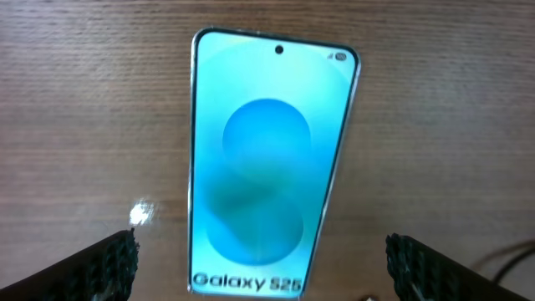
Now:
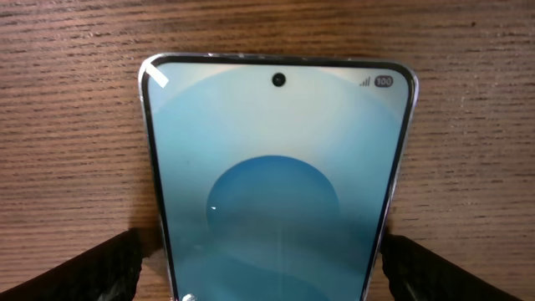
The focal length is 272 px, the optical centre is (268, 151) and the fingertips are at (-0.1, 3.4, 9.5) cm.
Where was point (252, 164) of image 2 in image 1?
[257, 104]
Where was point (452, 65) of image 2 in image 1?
[374, 46]
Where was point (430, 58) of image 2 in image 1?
[360, 40]
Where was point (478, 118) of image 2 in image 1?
[392, 82]
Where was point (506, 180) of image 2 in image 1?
[412, 125]
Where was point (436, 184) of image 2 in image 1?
[369, 127]
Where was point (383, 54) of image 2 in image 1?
[332, 36]
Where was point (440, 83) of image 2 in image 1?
[367, 56]
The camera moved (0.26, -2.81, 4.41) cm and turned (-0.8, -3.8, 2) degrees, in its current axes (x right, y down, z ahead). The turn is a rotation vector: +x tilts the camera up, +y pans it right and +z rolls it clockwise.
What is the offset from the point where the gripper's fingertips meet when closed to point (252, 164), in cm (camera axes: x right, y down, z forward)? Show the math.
Same point in image 1: (257, 104)
Lens distortion: small
Without the rotation = (257, 104) rotated by (0.8, 3.8, -2) degrees = (273, 100)
Shift in y = 100 - 164 = -64 px
Pixels from centre = 100 - 151 = -51 px
Depth = (focal length · move down - pixels from centre · move ahead) / shift = (272 · (-2.81) - (-51) · 4.41) / (-64) = (-764.32 - (-224.91)) / (-64) = -539.41 / (-64) = 8.4 cm
Right of the camera = (x - centre x) · depth / focal length = (252 - 268) · 8.4 / 272 = -0.5 cm
Down from the camera = (y - centre y) · depth / focal length = (164 - 151) · 8.4 / 272 = 0.4 cm
From the fingertips = (right, down, depth) - fingertips = (-0.5, 0.4, 8.4) - (-0.1, 3.4, 9.5) = (-0.4, -3.0, -1.1) cm
Would closing now pinch that exact spot? no
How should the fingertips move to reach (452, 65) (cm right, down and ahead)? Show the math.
Same point in image 1: (374, 46)
Lens distortion: small
Without the rotation = (374, 46) rotated by (0.8, 3.8, -2) degrees = (392, 34)
Shift in x = 392 - 452 = -60 px
Pixels from centre = 392 - 268 = 124 px
Depth = (focal length · move right - pixels from centre · move ahead) / shift = (272 · 0.26 - 124 · 4.41) / (-60) = (70.72 - 546.84) / (-60) = -476.12 / (-60) = 7.9 cm
Right of the camera = (x - centre x) · depth / focal length = (452 - 268) · 7.9 / 272 = 5.3 cm
Down from the camera = (y - centre y) · depth / focal length = (65 - 151) · 7.9 / 272 = -2.5 cm
From the fingertips = (right, down, depth) - fingertips = (5.3, -2.5, 7.9) - (-0.1, 3.4, 9.5) = (5.4, -5.9, -1.6) cm
Would closing now pinch that exact spot? no
